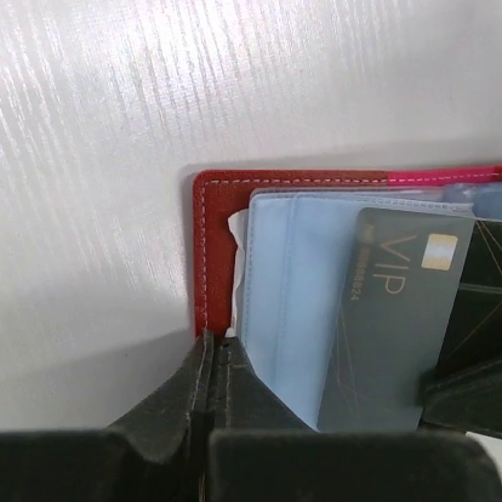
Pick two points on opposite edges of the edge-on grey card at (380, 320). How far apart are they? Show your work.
Actual size ≈ 3.3 cm
Endpoints: (340, 312), (444, 334)
Size in pixels = √((444 − 340)² + (334 − 312)²) = 106 px
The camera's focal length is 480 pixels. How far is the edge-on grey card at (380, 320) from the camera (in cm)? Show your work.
Distance from the camera = focal length × actual size / size in pixels = 480 × 3.3 / 106 = 14.9 cm
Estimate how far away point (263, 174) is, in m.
0.138
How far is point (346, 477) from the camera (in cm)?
3.1
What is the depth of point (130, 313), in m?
0.139
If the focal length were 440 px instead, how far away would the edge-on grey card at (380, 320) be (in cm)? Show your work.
Distance from the camera = focal length × actual size / size in pixels = 440 × 3.3 / 106 = 13.7 cm
